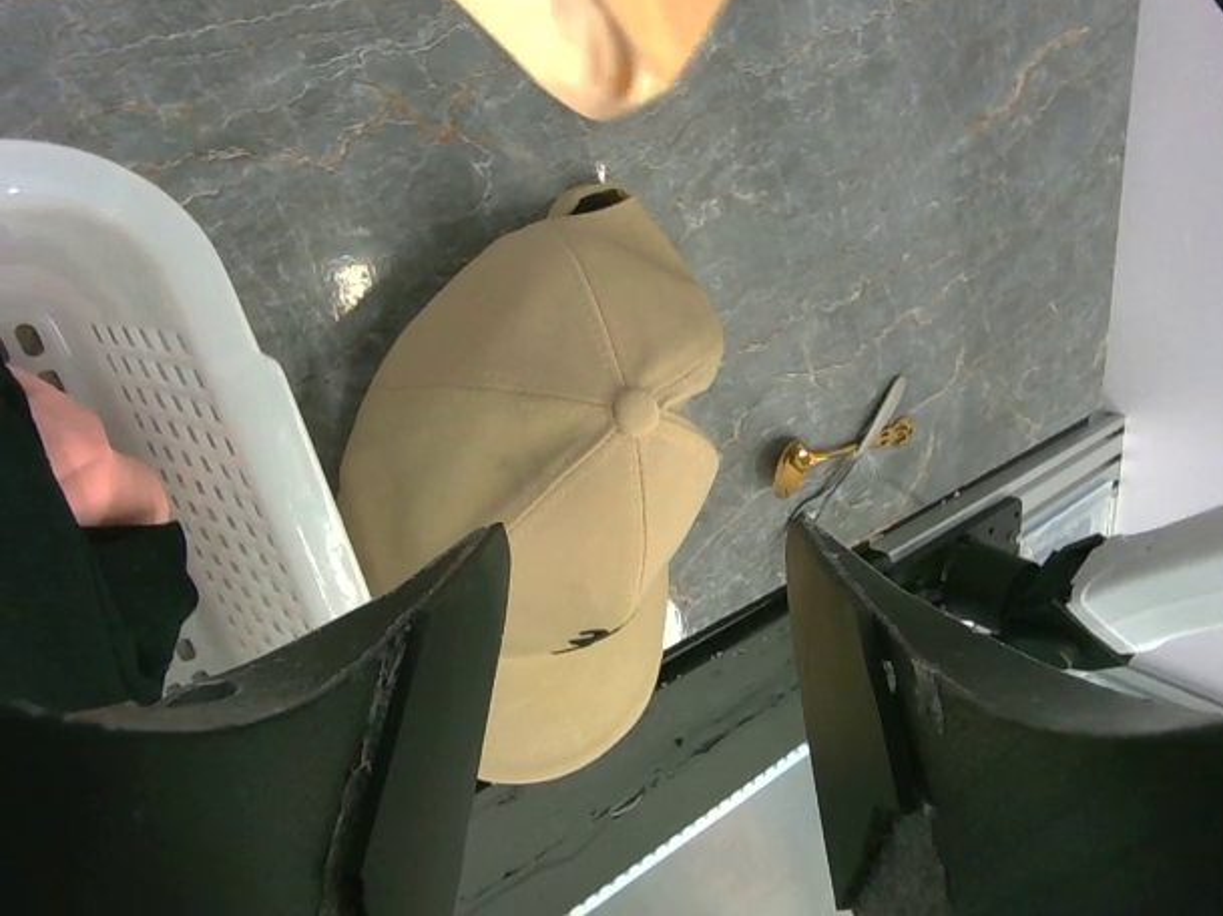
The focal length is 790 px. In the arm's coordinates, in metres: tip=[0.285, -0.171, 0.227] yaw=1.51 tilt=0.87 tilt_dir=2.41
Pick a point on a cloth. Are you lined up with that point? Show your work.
Cloth: pixel (95, 599)
Where the gripper would land if lowered straight down: (333, 383)
Gap right in the image ~ -0.090 m
Gap up in the image ~ -0.040 m
Image right, in the arm's axes = (cos(yaw), sin(yaw)) = (cos(1.51), sin(1.51)) = (0.061, 0.998)
Image up, in the arm's axes = (-sin(yaw), cos(yaw)) = (-0.998, 0.061)
Move = gap right * image right + gap up * image up = -0.090 * (0.061, 0.998) + (-0.040) * (-0.998, 0.061) = (0.034, -0.092) m
New position = tip + move = (0.285, -0.171) + (0.034, -0.092) = (0.319, -0.263) m
Distance to move = sqrt(0.034**2 + (-0.092)**2) = 0.098 m
Lined up (within 0.02 m)? 0.098 >= 0.02, so no
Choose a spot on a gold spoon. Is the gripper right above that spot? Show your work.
Gold spoon: pixel (796, 459)
Where the gripper would land if lowered straight down: (333, 383)
Gap right in the image ~ 0.261 m
Gap up in the image ~ -0.073 m
Image right, in the arm's axes = (cos(yaw), sin(yaw)) = (cos(1.51), sin(1.51)) = (0.061, 0.998)
Image up, in the arm's axes = (-sin(yaw), cos(yaw)) = (-0.998, 0.061)
Move = gap right * image right + gap up * image up = 0.261 * (0.061, 0.998) + (-0.073) * (-0.998, 0.061) = (0.089, 0.256) m
New position = tip + move = (0.285, -0.171) + (0.089, 0.256) = (0.374, 0.085) m
Distance to move = sqrt(0.089**2 + 0.256**2) = 0.271 m
Lined up (within 0.02 m)? 0.271 >= 0.02, so no
